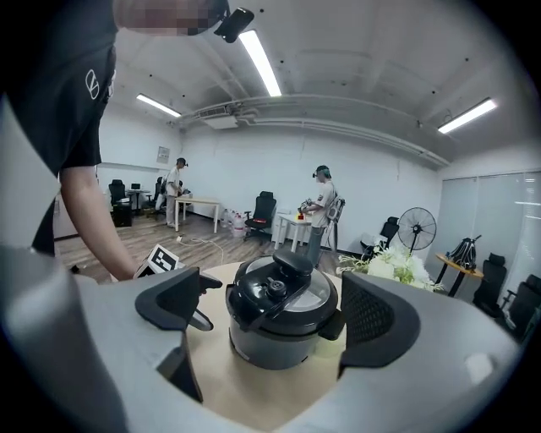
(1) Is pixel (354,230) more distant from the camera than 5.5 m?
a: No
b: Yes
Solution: a
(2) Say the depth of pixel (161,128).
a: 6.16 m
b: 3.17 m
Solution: b
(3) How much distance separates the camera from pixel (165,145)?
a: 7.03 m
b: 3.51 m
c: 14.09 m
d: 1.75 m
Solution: b
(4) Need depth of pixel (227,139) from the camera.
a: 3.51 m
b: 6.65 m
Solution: a
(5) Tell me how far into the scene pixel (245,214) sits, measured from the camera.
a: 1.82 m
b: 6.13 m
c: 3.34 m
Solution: c
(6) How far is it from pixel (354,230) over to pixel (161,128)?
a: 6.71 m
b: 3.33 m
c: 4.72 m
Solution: a
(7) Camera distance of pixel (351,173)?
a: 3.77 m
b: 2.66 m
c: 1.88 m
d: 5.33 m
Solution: b
